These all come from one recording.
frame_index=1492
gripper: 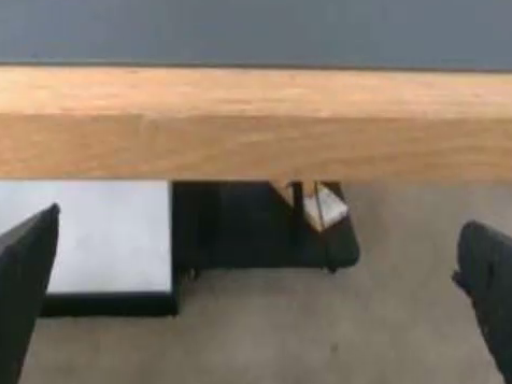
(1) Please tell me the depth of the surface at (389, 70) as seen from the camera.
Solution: about 20.8 cm
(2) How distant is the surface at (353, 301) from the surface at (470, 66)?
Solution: about 105.9 cm
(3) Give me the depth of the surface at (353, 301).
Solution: about 124.0 cm
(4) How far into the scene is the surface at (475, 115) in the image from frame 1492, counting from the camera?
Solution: about 19.3 cm
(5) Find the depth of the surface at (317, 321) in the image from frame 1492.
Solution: about 119.1 cm
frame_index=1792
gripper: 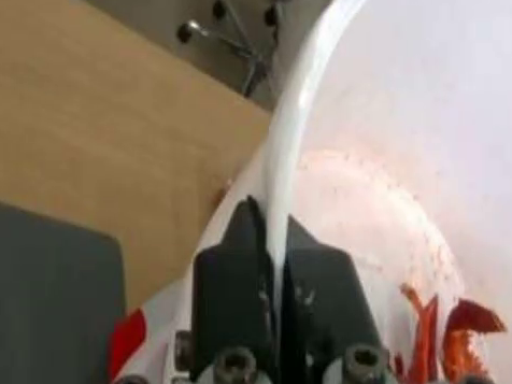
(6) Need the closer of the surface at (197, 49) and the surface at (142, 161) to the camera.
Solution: the surface at (142, 161)
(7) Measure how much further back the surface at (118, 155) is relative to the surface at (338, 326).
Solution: about 48.9 cm
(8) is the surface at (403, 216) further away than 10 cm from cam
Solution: yes
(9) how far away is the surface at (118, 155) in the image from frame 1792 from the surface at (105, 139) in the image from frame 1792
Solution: about 2.0 cm
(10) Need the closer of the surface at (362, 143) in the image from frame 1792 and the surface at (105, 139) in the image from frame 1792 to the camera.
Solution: the surface at (362, 143) in the image from frame 1792
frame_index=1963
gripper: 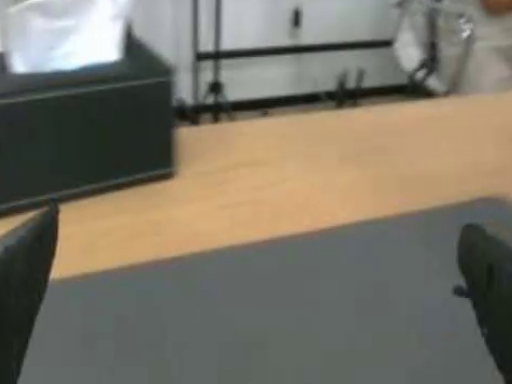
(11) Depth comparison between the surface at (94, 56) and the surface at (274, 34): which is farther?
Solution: the surface at (274, 34)
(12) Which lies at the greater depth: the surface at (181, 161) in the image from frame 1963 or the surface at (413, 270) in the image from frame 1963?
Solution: the surface at (181, 161) in the image from frame 1963
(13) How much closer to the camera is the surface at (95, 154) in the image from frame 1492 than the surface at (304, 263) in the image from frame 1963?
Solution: 24.4 cm
